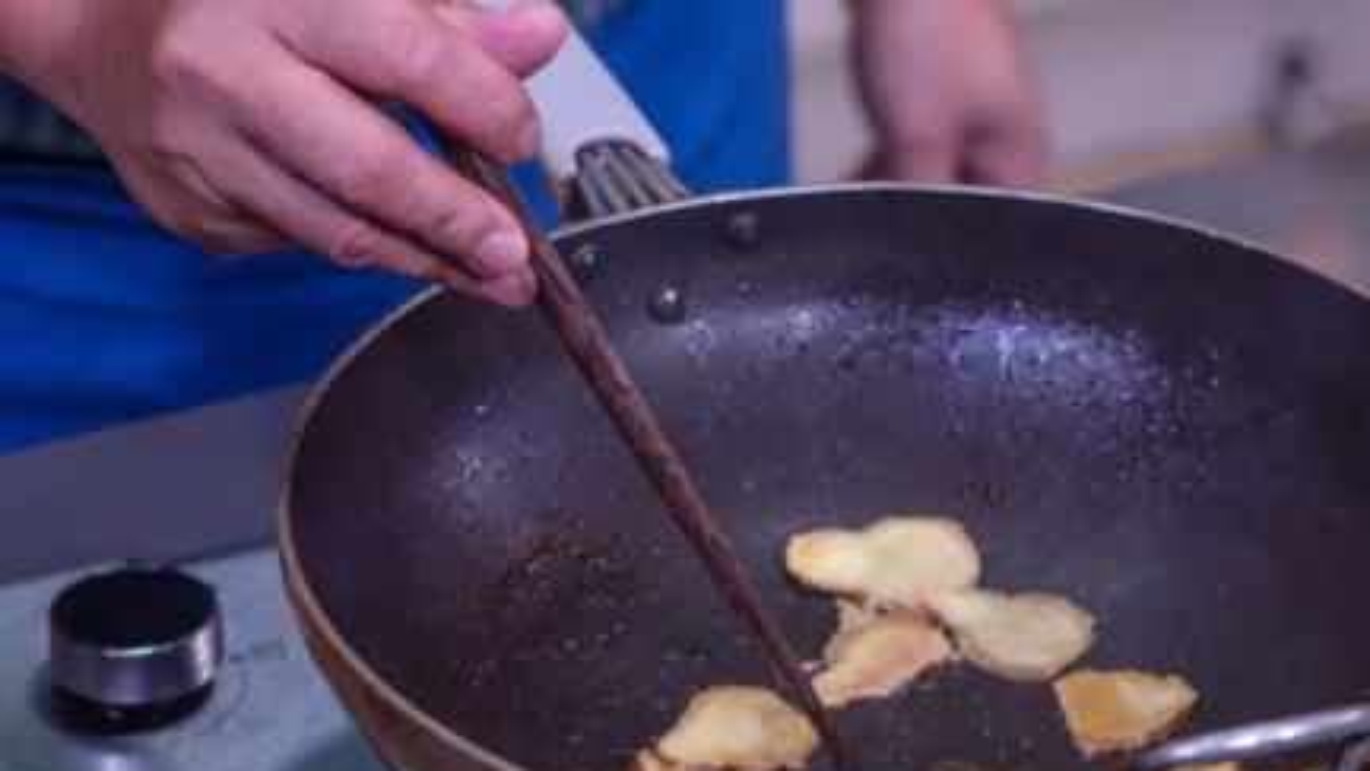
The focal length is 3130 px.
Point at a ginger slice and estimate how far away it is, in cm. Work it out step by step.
Pixel: (886, 560)
Edge pixels: (784, 563), (978, 556)
Apparent span = √((978 − 784)² + (563 − 556)²) = 194 px
True span ≈ 5.4 cm
Distance from the camera = focal length × true span ÷ apparent span = 3130 × 5.4 ÷ 194 = 87.1 cm
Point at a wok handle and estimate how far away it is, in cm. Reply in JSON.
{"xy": [1232, 750], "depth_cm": 62.5}
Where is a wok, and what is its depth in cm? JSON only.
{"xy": [1003, 426], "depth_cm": 90.7}
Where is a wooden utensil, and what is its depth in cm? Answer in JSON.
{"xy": [645, 436], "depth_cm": 73.7}
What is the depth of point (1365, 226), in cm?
107.1
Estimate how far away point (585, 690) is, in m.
0.827
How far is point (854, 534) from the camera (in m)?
0.883
